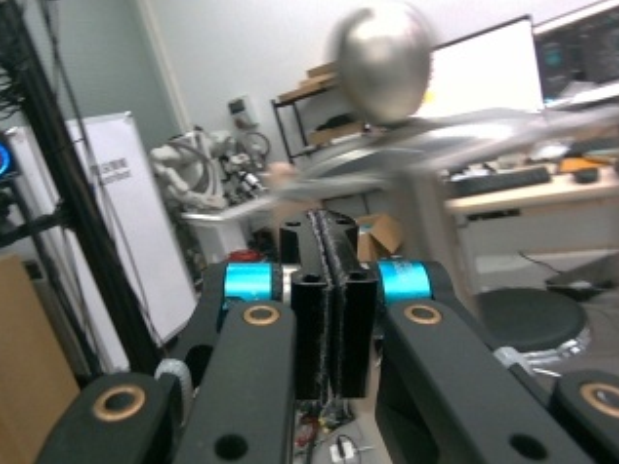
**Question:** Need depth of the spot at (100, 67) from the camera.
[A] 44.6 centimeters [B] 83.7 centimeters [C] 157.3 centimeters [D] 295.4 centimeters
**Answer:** D

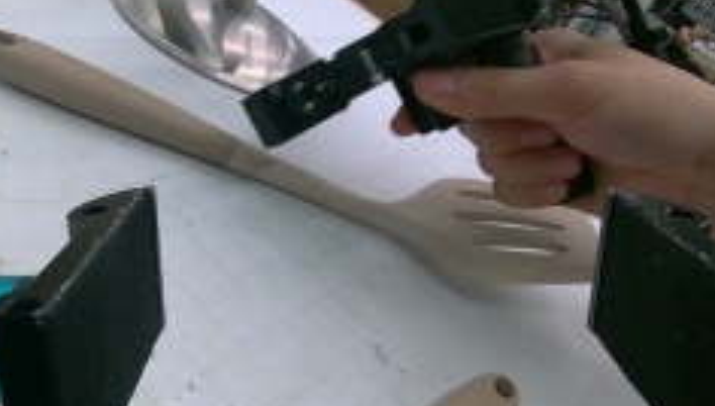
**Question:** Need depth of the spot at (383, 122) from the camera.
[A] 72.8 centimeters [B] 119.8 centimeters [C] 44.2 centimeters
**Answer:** C

